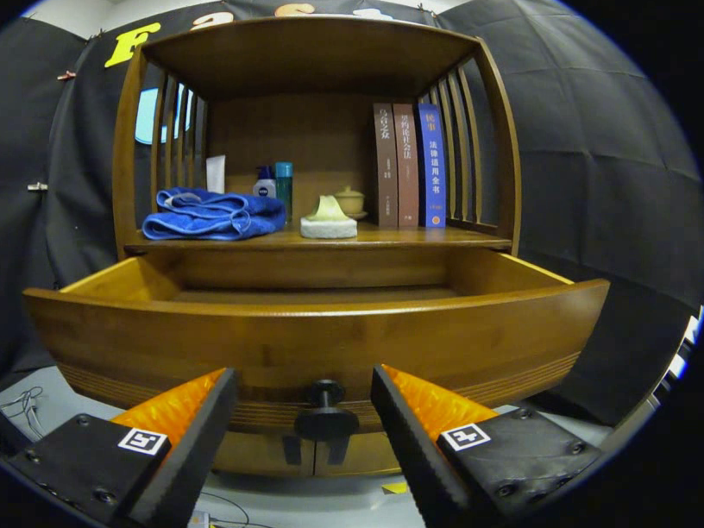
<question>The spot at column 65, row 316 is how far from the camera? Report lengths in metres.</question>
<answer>0.127</answer>
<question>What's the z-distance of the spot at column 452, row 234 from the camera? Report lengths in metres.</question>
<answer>0.408</answer>
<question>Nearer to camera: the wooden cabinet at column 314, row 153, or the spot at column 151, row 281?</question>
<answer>spot at column 151, row 281</answer>
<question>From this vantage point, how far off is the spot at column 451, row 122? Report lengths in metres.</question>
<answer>0.467</answer>
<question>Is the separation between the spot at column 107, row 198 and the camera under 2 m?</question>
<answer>Yes.</answer>
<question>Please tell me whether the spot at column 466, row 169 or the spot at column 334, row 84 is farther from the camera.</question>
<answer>spot at column 334, row 84</answer>
